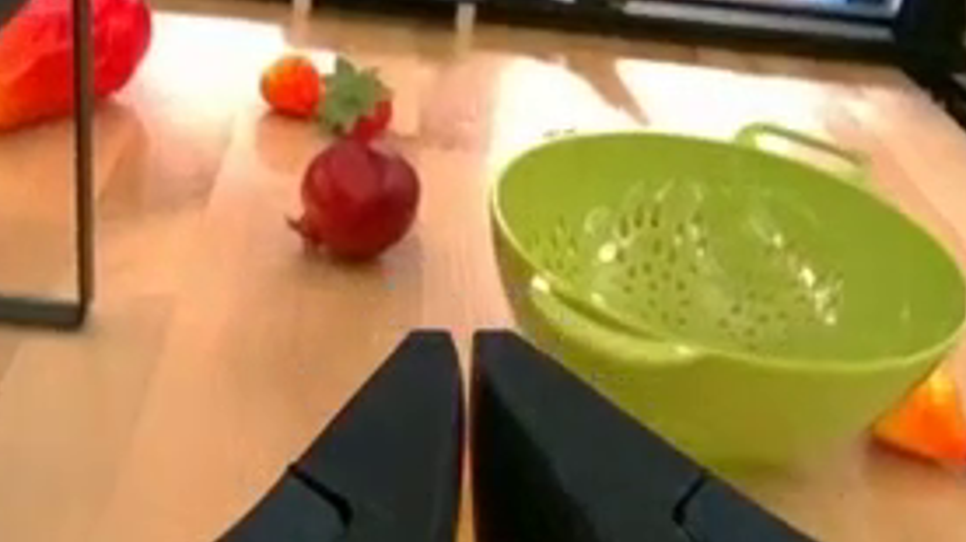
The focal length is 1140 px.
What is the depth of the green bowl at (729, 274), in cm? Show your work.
Actual size ≈ 14.8 cm
Opposite edges: (529, 147), (899, 406)
Size in the image = √((899 - 529)² + (406 - 147)²) = 452 px
Depth = focal length · actual size / size in the image = 1140 · 14.8 / 452 = 37.3 cm
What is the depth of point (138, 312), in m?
0.418
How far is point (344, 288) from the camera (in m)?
0.446
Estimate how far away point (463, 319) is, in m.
0.434
